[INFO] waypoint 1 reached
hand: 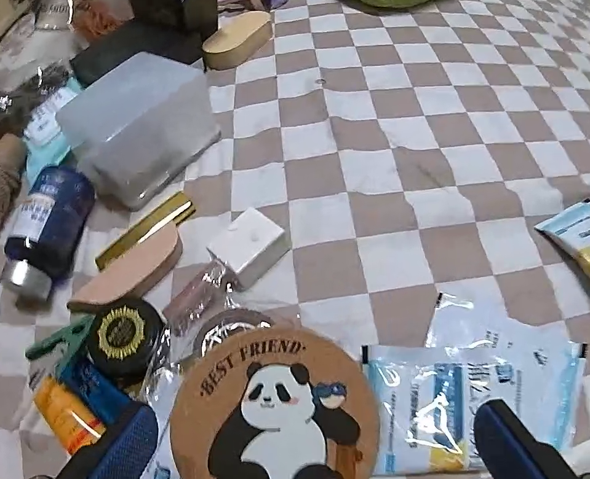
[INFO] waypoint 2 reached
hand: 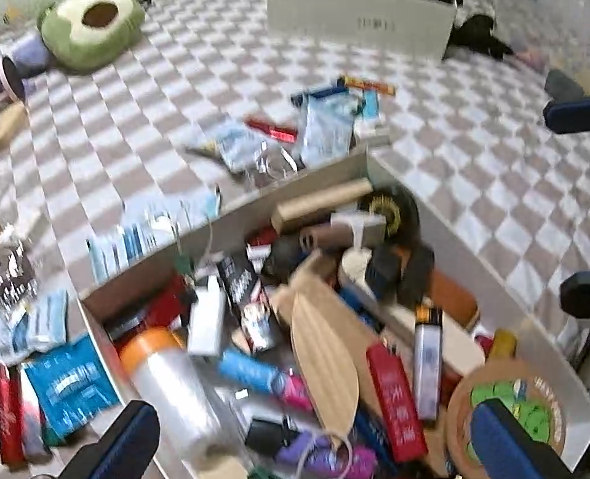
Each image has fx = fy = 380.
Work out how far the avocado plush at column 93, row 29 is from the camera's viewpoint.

48.5 cm

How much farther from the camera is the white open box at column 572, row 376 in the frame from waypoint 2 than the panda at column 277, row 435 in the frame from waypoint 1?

7.6 cm

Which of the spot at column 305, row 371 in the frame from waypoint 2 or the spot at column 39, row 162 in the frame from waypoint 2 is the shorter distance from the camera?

the spot at column 305, row 371 in the frame from waypoint 2

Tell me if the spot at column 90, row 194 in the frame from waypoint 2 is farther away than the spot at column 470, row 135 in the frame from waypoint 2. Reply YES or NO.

NO

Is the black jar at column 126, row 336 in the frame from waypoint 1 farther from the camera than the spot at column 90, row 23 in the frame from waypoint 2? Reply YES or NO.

NO

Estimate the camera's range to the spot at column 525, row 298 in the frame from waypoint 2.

30.0 cm

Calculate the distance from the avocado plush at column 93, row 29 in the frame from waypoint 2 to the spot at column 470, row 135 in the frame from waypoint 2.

59.2 cm

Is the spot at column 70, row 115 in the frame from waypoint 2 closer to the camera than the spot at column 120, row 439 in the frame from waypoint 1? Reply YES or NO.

NO

